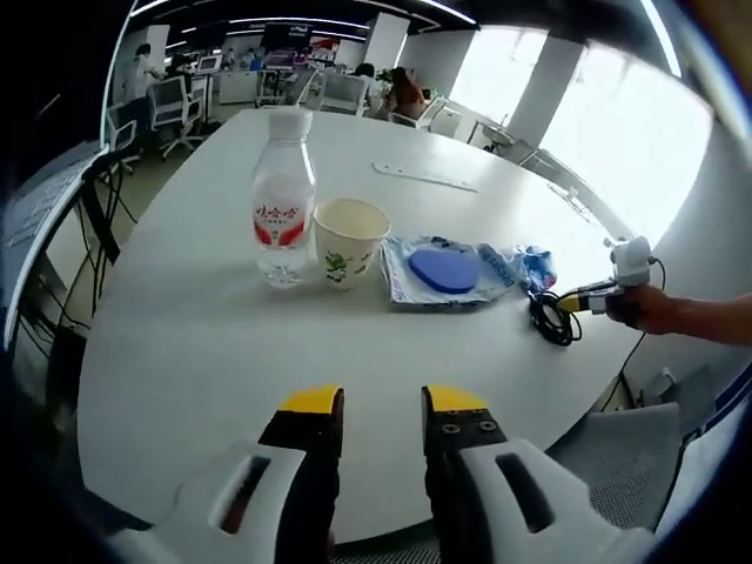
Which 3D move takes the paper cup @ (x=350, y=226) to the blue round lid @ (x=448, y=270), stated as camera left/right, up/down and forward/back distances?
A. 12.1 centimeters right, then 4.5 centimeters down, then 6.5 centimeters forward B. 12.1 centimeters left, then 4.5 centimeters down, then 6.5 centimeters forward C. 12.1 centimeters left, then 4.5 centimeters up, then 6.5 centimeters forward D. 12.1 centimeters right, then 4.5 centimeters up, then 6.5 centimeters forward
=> A.
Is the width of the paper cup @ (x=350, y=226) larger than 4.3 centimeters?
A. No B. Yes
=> B.
